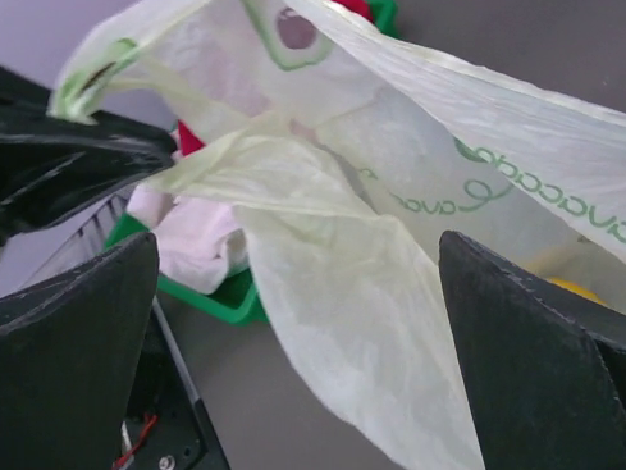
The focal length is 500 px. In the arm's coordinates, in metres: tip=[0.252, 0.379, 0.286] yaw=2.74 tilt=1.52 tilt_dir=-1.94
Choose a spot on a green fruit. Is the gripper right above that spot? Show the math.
Green fruit: pixel (295, 45)
Spot straight below the gripper: (501, 414)
Gap right in the picture: about -0.022 m
Gap up in the picture: about 0.135 m
Picture right, in the arm's axes = (cos(yaw), sin(yaw)) = (cos(2.74), sin(2.74)) = (-0.920, 0.391)
Picture up, in the arm's axes = (-sin(yaw), cos(yaw)) = (-0.391, -0.920)
Move = gap right * picture right + gap up * picture up = -0.022 * (-0.920, 0.391) + 0.135 * (-0.391, -0.920) = (-0.033, -0.133) m
Target = tip + move = (0.252, 0.379) + (-0.033, -0.133) = (0.219, 0.246) m
Distance to move = sqrt((-0.033)^2 + (-0.133)^2) = 0.137 m
Lined up (within 0.02 m)? 0.137 >= 0.02, so no
